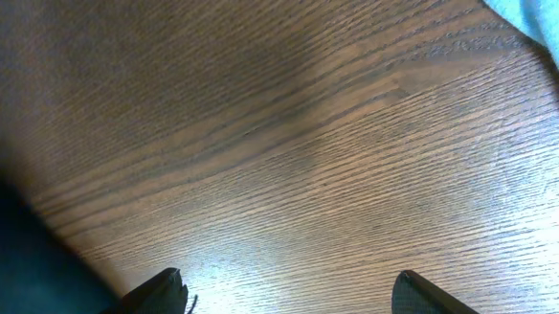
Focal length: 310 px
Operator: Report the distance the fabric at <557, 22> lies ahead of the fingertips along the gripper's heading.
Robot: 38 millimeters
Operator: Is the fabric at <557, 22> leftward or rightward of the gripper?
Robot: right
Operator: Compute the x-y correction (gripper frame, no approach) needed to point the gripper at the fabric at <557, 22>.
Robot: right by 86 millimeters, up by 73 millimeters
